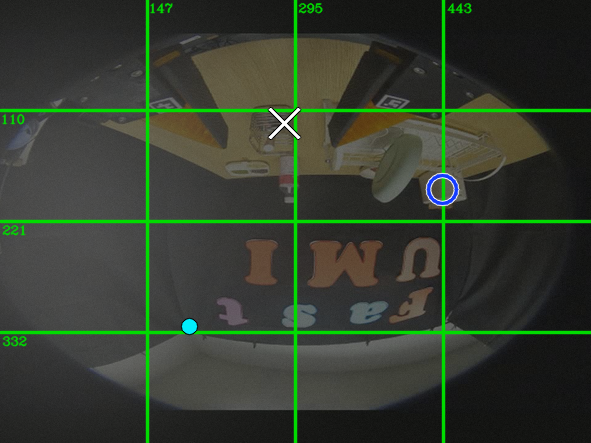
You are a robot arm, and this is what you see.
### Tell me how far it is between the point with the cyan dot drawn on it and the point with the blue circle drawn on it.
1537 millimetres

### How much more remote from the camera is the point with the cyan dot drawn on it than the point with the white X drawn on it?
662 millimetres

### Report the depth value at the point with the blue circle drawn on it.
595 millimetres

